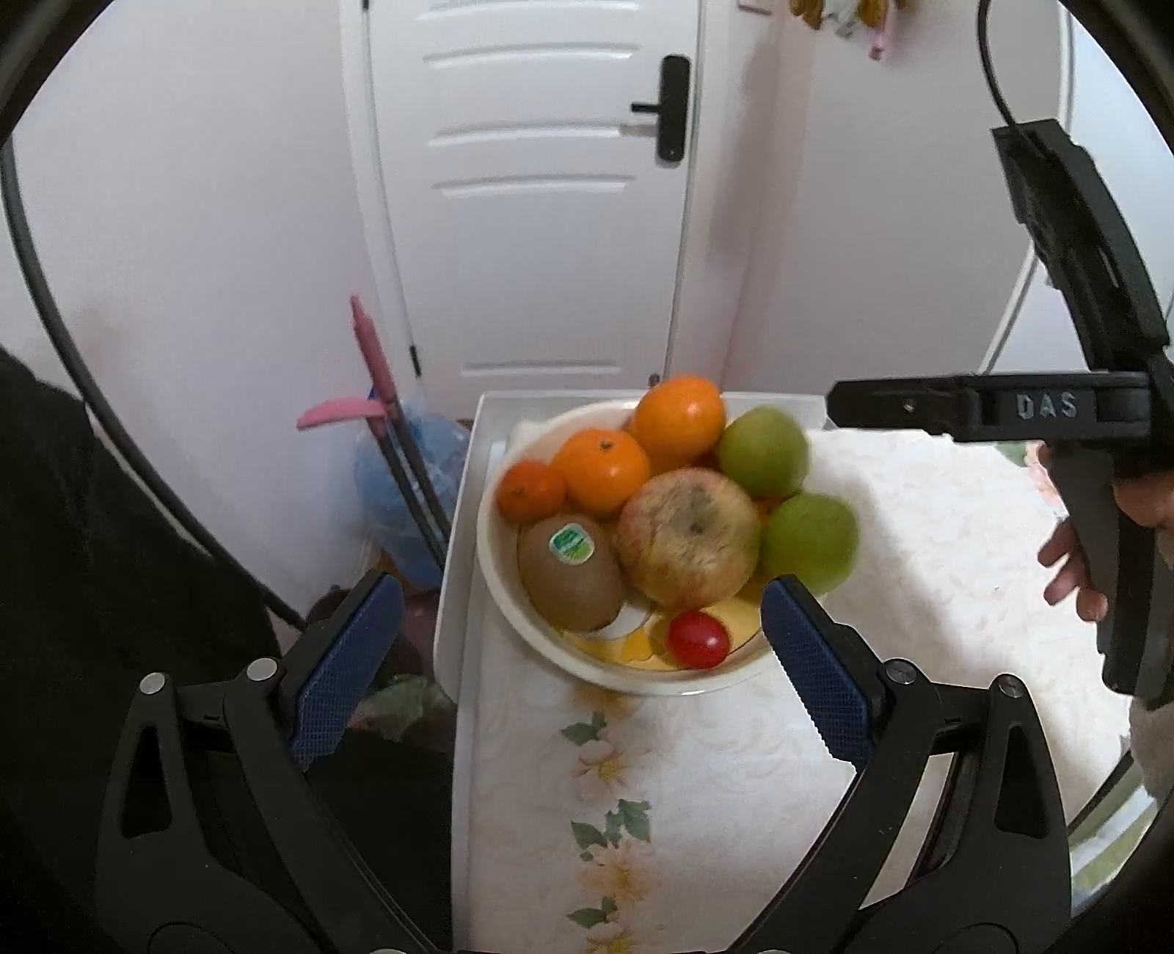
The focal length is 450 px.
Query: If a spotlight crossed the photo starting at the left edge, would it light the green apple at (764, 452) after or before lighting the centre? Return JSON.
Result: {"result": "after"}
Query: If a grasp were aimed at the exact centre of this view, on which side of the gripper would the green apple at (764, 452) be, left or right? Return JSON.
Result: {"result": "right"}
